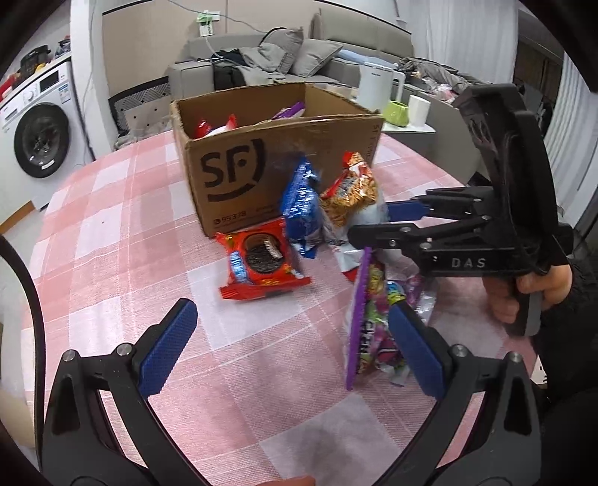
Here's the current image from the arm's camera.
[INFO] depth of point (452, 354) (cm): 6
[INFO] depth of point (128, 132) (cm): 174
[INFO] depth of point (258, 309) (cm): 22
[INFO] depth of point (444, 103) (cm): 105
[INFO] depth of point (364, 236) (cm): 17
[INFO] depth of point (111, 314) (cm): 19
